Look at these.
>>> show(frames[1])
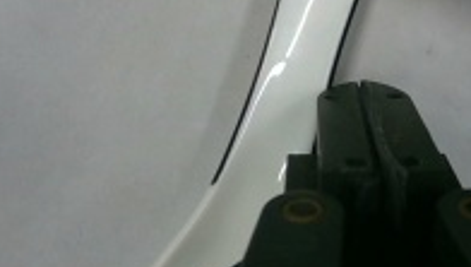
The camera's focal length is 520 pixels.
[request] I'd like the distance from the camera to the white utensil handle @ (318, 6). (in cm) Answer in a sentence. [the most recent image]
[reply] The white utensil handle @ (318, 6) has a depth from the camera of 11.1 centimeters.
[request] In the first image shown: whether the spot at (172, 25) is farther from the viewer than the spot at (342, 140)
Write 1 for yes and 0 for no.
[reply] 1
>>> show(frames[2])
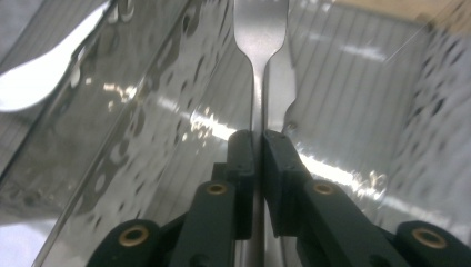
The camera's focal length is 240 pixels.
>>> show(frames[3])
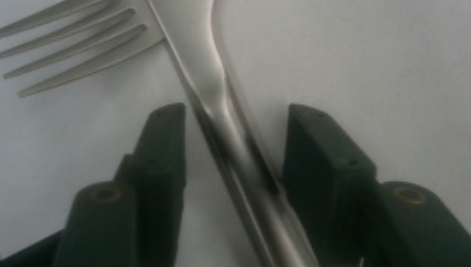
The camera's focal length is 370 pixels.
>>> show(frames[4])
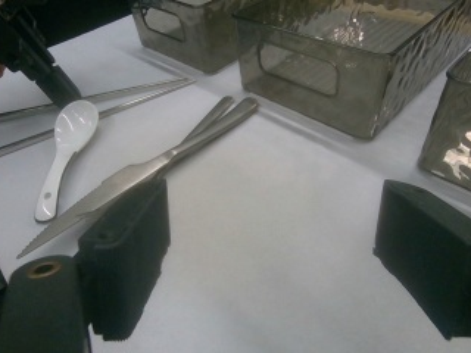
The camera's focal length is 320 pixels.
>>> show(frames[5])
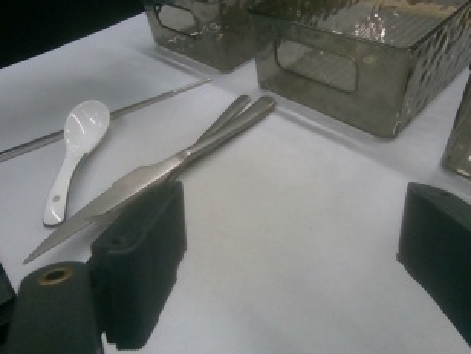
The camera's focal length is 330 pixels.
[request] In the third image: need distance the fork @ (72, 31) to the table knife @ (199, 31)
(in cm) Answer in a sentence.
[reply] The estimated distance from the table knife @ (199, 31) to the fork @ (72, 31) is 3.8 centimeters.
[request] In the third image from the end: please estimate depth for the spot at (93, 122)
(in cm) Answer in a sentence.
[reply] The estimated depth of the spot at (93, 122) from the camera is 10.9 centimeters.
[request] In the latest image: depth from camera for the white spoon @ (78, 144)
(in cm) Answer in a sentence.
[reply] The camera is separated from the white spoon @ (78, 144) by 31.5 centimeters.
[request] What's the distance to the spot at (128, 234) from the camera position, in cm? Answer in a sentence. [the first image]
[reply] Along the camera's viewing axis, the spot at (128, 234) is 11.7 centimeters out.
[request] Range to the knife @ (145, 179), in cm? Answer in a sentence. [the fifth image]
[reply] The knife @ (145, 179) is at a depth of 25.0 centimeters.
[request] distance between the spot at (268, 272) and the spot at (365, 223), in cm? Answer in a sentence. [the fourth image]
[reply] As the crow flies, the spot at (268, 272) to the spot at (365, 223) is 7.5 centimeters.
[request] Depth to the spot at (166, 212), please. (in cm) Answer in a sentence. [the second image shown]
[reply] The distance between the lens and the spot at (166, 212) is 17.5 centimeters.
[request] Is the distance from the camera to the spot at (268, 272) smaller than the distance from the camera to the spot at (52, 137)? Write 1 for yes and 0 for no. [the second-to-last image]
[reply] 1
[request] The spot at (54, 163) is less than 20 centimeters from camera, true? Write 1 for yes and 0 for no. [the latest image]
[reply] 0
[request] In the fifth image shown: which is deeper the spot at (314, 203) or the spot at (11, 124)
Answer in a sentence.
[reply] Between the spot at (11, 124) and the spot at (314, 203), the one that lies farther from the camera is the spot at (11, 124).
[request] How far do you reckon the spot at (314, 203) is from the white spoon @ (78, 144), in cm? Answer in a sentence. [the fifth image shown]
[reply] The 3D distance between the spot at (314, 203) and the white spoon @ (78, 144) comes to 22.1 centimeters.
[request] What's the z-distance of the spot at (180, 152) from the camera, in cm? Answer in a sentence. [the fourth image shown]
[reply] The distance from the camera to the spot at (180, 152) comes out to 26.9 centimeters.
